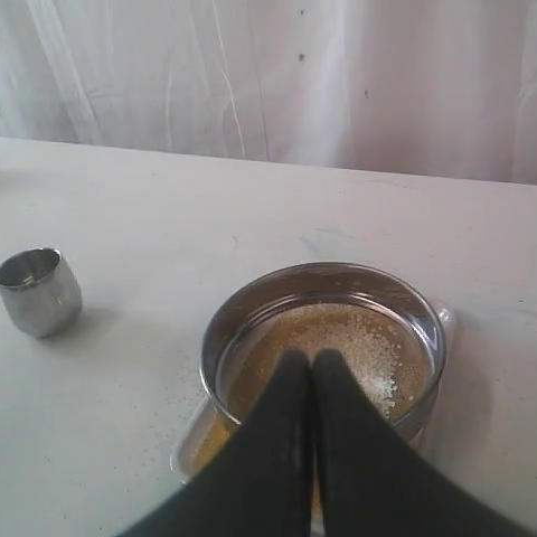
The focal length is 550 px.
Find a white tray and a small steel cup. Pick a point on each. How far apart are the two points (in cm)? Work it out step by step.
White tray: pixel (194, 435), depth ≈ 45.9 cm
Small steel cup: pixel (39, 290), depth ≈ 53.8 cm
Offset in the image plane ≈ 20.0 cm
Depth offset = 53.8 − 45.9 = 7.9 cm
Total distance = √(offset in the image plane² + depth offset²) = √(20.0² + 7.9²) = 21.5 cm
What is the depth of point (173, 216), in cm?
75.9
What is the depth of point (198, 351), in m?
0.545
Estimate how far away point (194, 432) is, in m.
0.461
